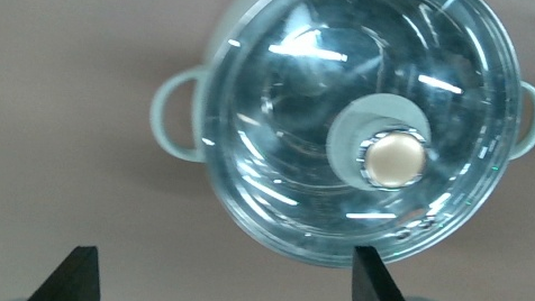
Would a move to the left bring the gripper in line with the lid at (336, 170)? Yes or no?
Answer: no
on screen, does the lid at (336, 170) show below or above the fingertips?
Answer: above
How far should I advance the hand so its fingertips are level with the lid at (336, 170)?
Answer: around 11.8 cm
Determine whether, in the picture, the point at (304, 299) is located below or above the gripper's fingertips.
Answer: below
